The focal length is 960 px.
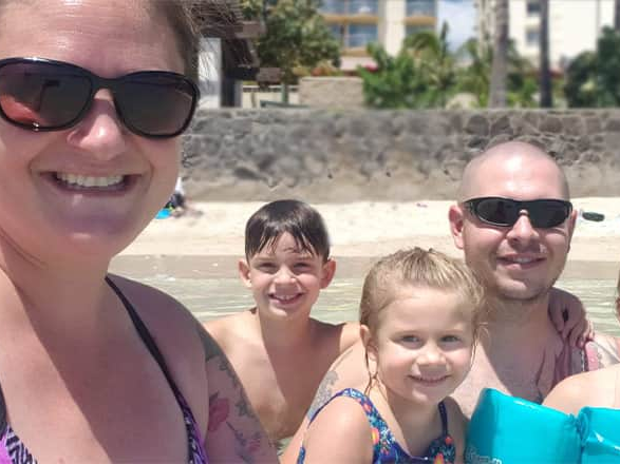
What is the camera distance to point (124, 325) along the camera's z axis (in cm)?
189

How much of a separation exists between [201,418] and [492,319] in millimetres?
1385

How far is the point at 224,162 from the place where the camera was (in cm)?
1181

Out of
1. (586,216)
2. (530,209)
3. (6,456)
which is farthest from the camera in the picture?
(586,216)

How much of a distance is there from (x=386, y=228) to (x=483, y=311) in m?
7.18

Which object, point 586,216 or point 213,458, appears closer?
point 213,458

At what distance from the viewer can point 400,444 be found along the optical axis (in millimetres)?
2489

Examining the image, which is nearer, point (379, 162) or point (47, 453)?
point (47, 453)

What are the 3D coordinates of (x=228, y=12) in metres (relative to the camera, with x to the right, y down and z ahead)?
(-0.18, -0.49, 2.14)

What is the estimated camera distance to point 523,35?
2908 inches

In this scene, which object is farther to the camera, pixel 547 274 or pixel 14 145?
pixel 547 274

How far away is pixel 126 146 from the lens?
159 centimetres

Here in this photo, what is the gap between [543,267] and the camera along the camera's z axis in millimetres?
2971

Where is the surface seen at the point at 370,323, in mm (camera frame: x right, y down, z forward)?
(160, 243, 2553)

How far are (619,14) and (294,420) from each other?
109ft

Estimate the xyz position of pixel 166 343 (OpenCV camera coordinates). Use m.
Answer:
(-0.29, 0.23, 1.95)

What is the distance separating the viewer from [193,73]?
1.83 meters

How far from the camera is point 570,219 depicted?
9.93 ft

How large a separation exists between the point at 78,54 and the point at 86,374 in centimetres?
58

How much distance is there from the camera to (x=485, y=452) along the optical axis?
2.58 meters

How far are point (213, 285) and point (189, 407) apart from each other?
16.6 ft

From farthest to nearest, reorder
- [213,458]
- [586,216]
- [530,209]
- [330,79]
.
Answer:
[330,79] → [586,216] → [530,209] → [213,458]

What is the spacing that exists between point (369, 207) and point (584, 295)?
5.35 meters
